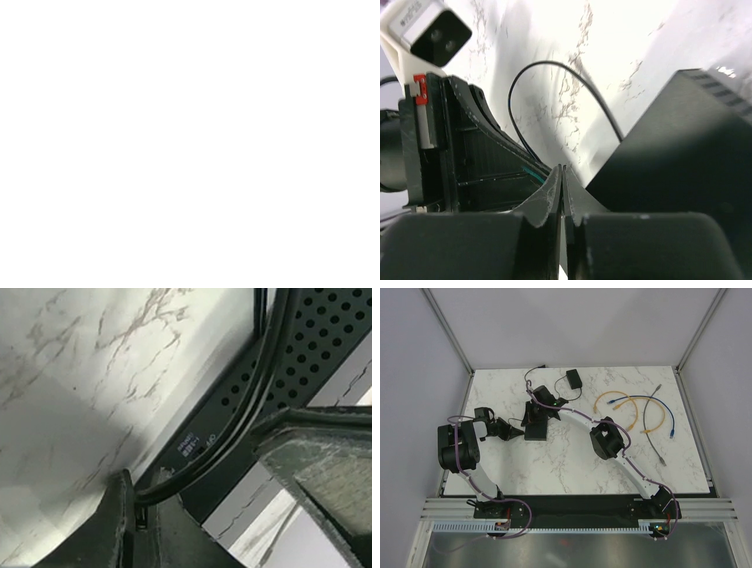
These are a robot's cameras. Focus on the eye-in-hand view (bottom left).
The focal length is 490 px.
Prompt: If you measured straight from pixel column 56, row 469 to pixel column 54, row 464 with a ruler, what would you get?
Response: 0.3 cm

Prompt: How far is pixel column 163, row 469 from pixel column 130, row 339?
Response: 5.8 cm

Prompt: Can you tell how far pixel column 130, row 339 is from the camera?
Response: 10.7 cm

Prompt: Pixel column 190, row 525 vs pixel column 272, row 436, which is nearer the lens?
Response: Pixel column 190, row 525

